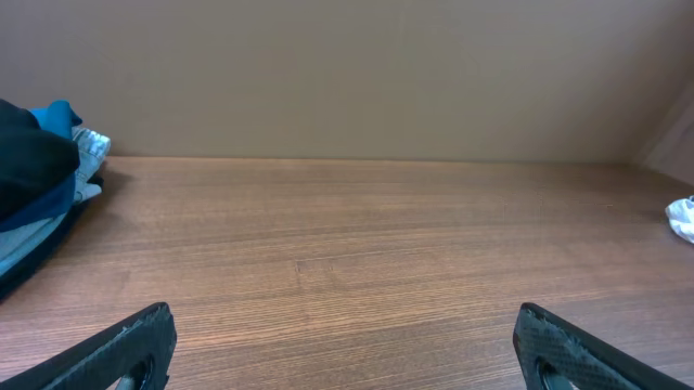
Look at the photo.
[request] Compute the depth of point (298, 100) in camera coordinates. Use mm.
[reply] About 573 millimetres
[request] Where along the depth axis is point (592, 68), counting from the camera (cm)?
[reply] About 67.6 centimetres
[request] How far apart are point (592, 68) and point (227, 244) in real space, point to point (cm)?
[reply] About 73.6 centimetres
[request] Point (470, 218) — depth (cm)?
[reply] About 52.6 centimetres
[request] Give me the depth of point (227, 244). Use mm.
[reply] About 397 millimetres
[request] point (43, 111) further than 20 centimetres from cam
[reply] Yes
